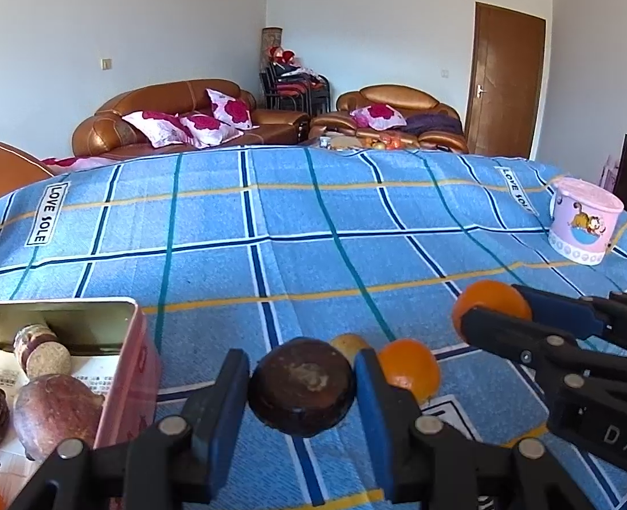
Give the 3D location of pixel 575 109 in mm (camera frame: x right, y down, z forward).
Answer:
(2711, -1527, 2644)

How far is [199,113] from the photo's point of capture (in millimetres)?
2684

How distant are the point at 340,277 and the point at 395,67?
4.179m

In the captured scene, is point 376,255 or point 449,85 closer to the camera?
point 376,255

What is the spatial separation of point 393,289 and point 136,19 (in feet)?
10.170

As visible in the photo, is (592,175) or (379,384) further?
(592,175)

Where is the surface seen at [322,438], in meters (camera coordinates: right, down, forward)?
(0.005, 0.093, 0.161)

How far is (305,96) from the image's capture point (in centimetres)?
360.2

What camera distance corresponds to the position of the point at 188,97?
2641 mm

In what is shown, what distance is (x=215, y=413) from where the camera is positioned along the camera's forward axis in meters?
0.080

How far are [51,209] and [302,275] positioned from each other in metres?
0.299

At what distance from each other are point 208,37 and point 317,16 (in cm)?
149.3

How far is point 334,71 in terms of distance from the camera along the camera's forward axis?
3.907 m

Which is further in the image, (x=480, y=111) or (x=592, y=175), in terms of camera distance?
(x=480, y=111)

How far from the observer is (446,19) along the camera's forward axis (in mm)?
3218

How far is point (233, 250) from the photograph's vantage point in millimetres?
306

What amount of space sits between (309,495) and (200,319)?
14.3 cm

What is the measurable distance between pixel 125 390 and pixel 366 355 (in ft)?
0.361

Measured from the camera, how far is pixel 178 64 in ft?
9.021

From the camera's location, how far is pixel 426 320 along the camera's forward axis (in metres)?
0.247

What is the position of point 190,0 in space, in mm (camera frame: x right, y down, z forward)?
(-1155, -2489, 2586)

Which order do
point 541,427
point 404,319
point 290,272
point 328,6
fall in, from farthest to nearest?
point 328,6 → point 290,272 → point 404,319 → point 541,427

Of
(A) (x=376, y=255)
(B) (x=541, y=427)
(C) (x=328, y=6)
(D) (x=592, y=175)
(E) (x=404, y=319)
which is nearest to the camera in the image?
(B) (x=541, y=427)
